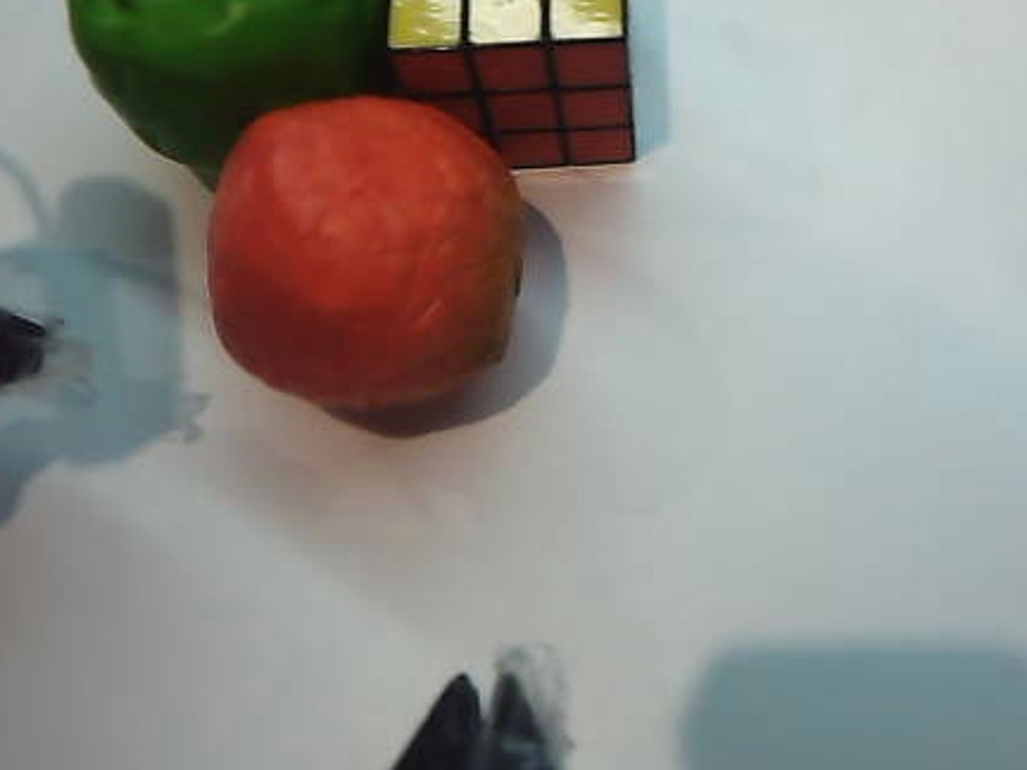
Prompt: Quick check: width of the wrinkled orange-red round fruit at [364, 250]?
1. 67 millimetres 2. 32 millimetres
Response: 1

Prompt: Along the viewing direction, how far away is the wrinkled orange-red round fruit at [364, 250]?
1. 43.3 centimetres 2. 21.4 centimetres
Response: 2

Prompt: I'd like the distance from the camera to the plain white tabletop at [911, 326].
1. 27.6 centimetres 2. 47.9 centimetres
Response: 1

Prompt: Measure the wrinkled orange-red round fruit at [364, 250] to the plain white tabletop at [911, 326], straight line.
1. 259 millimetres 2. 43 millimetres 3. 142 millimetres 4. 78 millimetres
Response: 3

